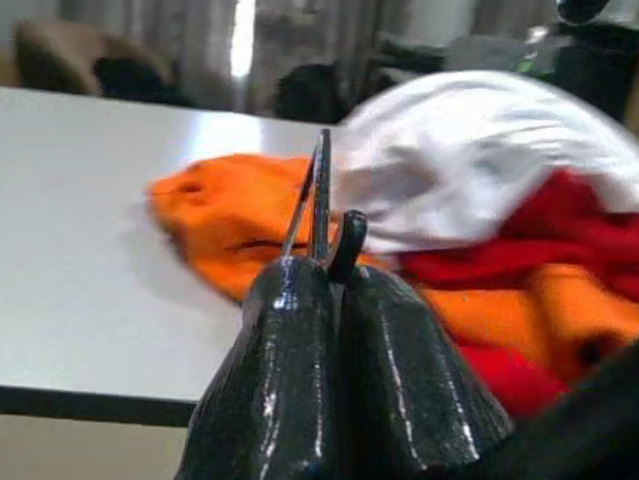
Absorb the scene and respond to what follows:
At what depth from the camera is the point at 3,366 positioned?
0.258m

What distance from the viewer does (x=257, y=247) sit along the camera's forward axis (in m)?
0.354

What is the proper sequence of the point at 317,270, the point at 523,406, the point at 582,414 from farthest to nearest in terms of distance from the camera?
the point at 523,406 → the point at 317,270 → the point at 582,414

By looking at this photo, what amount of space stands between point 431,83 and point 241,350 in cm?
36.7

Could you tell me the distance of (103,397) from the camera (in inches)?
9.92

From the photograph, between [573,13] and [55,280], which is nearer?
[573,13]

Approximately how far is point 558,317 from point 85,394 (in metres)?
0.221

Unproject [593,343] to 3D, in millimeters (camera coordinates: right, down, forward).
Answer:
(126, 47, 276)

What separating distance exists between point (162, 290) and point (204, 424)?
293 mm

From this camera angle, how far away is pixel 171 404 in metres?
0.256

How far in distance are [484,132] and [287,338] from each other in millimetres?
288

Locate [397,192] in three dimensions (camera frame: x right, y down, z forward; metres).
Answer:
(0.044, -0.027, 0.337)

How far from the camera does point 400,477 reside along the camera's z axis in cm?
6.1

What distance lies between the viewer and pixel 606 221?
32.7cm

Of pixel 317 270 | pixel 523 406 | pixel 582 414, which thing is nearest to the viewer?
pixel 582 414

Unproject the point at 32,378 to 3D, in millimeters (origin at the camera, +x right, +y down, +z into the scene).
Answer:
(-128, 62, 253)

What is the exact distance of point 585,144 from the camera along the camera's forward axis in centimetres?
33.3

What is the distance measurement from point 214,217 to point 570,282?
0.202m

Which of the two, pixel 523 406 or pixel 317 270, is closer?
pixel 317 270

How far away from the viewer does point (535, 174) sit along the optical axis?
0.310m

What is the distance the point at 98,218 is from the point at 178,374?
202 mm

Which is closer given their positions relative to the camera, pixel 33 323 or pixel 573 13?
pixel 573 13

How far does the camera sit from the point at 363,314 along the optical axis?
0.078 metres
